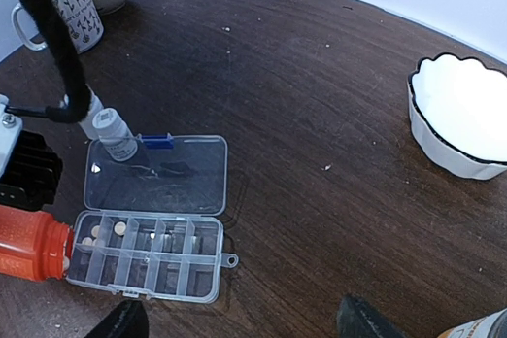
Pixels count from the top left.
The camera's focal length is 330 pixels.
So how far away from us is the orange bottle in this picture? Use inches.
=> 7.1
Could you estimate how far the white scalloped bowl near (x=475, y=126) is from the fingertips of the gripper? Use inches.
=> 12.1
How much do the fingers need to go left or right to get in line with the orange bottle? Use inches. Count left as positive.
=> 6.1
